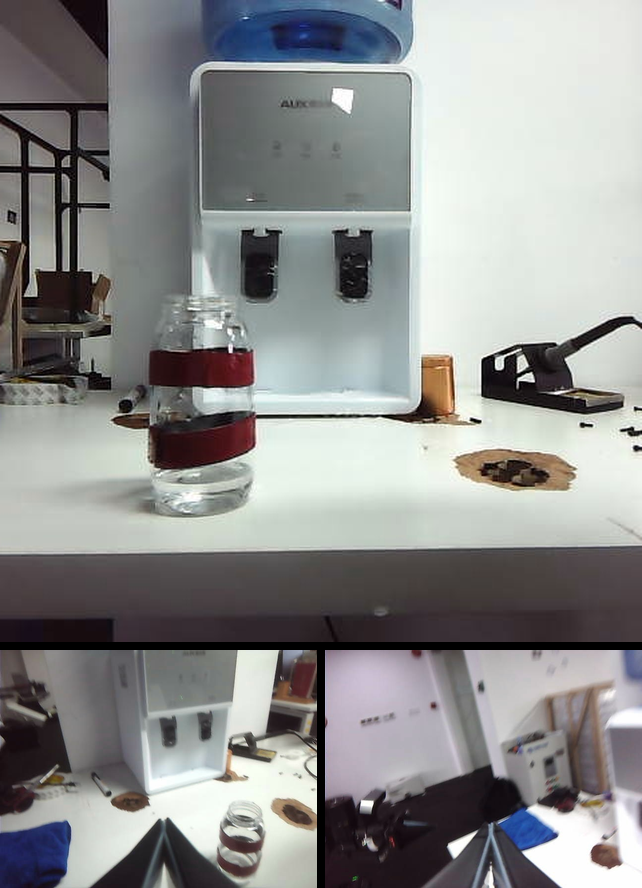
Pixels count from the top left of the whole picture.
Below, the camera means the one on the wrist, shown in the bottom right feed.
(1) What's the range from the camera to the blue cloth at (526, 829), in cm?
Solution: 78.0 cm or so.
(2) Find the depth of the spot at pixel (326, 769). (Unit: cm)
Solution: 342.4 cm.
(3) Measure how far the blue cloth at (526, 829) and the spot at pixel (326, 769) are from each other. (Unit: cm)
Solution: About 368.5 cm apart.
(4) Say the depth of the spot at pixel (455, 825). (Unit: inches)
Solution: I'd say 99.6 in.
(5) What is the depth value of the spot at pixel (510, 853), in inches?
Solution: Approximately 3.0 in.
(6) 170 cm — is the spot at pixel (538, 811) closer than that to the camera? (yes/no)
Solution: yes
